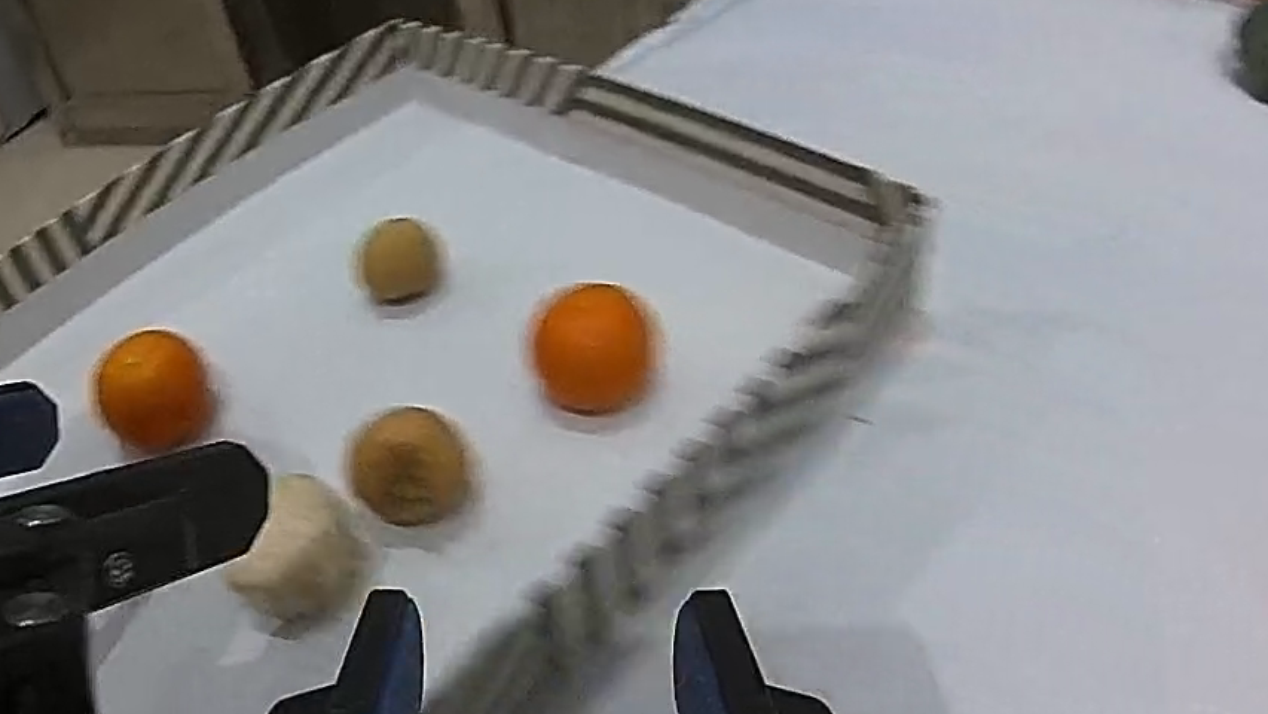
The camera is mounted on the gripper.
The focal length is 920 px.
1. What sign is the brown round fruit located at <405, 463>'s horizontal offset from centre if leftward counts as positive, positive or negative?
positive
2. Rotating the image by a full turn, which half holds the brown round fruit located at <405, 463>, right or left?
left
